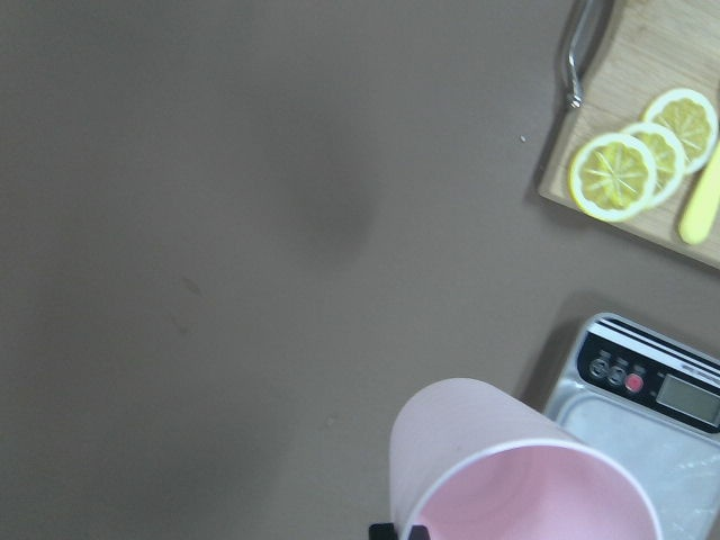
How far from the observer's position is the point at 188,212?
0.331 m

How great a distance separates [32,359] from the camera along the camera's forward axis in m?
0.326

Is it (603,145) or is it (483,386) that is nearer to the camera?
(483,386)

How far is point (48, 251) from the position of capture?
32.1 centimetres

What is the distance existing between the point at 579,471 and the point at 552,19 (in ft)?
0.965

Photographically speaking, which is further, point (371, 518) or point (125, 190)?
point (371, 518)

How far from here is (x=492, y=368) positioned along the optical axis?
37.2cm

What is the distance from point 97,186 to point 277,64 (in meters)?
0.135

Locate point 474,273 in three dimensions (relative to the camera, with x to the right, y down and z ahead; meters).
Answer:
(0.079, 0.001, 0.363)

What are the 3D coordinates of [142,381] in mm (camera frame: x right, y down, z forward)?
(-141, 70, 337)

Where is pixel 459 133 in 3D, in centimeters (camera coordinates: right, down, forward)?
(6.7, -9.4, 35.2)

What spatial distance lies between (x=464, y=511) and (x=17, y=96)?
33.5cm

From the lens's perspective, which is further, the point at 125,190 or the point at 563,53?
the point at 563,53

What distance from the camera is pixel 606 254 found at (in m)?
0.377

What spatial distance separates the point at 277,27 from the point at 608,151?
0.745 ft

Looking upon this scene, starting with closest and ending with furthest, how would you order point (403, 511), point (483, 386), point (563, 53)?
point (403, 511)
point (483, 386)
point (563, 53)

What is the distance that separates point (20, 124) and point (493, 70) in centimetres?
29.9

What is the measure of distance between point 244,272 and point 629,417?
27.3 cm

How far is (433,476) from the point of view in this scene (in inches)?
6.29

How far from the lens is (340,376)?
0.356 metres

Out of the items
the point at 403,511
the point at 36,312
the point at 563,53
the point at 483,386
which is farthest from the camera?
the point at 563,53

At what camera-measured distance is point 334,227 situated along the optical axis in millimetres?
346

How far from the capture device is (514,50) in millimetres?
352
